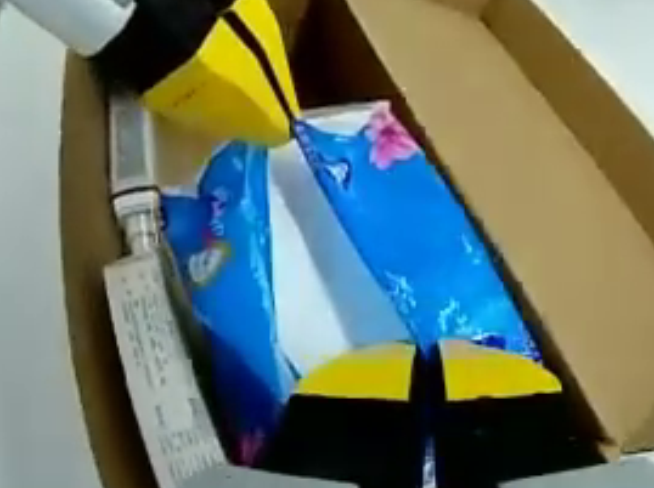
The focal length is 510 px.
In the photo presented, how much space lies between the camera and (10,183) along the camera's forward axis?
30.1cm

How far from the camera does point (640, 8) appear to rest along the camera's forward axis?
1.320 ft

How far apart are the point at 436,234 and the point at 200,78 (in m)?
0.082

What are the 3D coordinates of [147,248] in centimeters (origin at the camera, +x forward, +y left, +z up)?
(25.3, 9.2, -0.6)

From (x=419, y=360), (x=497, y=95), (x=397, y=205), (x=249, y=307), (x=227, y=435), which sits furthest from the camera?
(x=497, y=95)

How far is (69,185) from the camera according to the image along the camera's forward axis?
20.2 cm

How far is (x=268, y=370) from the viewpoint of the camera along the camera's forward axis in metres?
0.128

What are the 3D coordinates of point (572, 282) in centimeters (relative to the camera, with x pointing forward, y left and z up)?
(18.7, -9.5, -1.9)

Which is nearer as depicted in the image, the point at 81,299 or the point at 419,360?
the point at 419,360

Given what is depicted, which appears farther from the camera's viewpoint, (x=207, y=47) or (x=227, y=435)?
(x=227, y=435)

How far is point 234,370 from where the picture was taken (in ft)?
0.437

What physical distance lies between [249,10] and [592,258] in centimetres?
17.5

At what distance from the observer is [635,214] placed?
0.267 metres

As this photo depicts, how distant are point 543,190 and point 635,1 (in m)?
0.350

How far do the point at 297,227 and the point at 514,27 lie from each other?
0.878ft

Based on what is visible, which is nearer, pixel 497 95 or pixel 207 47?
pixel 207 47

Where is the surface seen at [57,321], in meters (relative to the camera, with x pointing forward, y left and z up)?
(0.258, 0.151, -0.051)

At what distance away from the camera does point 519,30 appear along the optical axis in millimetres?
323

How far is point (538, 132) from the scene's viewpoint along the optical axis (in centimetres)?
27.1

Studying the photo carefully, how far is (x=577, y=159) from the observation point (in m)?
0.275

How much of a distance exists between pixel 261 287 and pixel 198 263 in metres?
0.025

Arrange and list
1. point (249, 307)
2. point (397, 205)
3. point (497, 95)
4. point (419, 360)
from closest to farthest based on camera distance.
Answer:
point (419, 360)
point (249, 307)
point (397, 205)
point (497, 95)

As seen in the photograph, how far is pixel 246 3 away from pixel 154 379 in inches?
5.33
